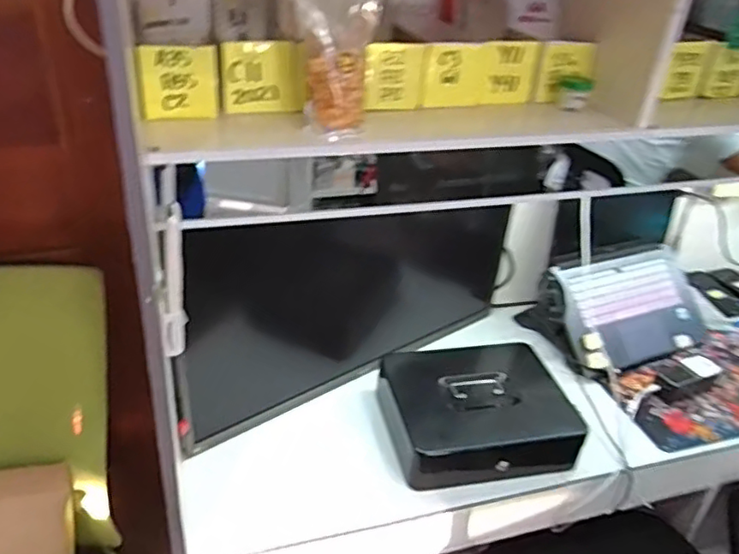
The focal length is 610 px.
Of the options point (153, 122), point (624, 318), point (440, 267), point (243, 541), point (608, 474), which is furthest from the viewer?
point (440, 267)

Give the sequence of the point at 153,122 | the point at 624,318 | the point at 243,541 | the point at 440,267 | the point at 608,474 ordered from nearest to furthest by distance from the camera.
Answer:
the point at 153,122 → the point at 243,541 → the point at 608,474 → the point at 624,318 → the point at 440,267

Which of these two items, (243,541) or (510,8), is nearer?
(243,541)

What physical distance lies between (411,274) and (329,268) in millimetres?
211

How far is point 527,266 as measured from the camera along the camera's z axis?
1.321m

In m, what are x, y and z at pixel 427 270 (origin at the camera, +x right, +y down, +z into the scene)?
(0.142, -0.017, 1.501)

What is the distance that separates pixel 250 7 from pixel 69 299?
21.78 inches

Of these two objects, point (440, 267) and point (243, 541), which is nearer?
point (243, 541)

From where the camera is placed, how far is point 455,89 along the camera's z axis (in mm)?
915

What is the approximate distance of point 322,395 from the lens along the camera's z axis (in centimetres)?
112.9

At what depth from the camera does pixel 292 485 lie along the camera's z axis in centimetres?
99.9

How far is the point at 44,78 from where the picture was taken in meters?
0.964

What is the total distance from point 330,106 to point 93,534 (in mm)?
903

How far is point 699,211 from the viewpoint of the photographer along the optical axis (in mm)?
1466

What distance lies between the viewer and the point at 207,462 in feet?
3.282

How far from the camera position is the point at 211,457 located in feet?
3.309

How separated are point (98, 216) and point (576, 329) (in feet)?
3.105

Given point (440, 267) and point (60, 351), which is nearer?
point (60, 351)

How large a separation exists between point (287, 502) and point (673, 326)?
90.3 centimetres

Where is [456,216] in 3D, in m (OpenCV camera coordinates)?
(0.204, -0.143, 1.444)

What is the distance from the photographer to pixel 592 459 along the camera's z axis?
1.025 metres

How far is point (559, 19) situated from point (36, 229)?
0.987m

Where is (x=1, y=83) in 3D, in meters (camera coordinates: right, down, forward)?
(-0.591, -0.311, 0.962)
